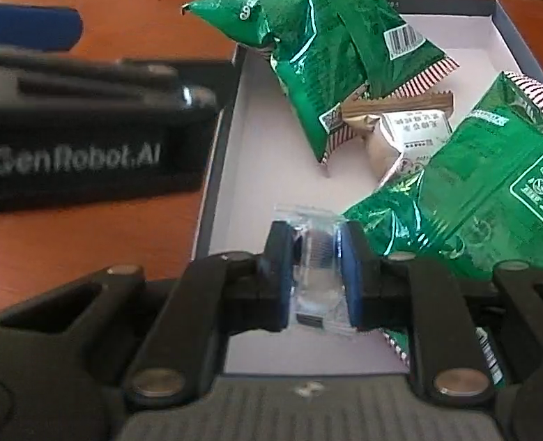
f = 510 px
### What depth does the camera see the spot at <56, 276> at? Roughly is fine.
around 0.22 m

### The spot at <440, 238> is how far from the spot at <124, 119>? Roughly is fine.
around 0.10 m

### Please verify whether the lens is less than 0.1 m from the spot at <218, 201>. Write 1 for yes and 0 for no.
0

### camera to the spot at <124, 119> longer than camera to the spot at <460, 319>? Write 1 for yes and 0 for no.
1

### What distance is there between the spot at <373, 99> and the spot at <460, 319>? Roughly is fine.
around 0.19 m

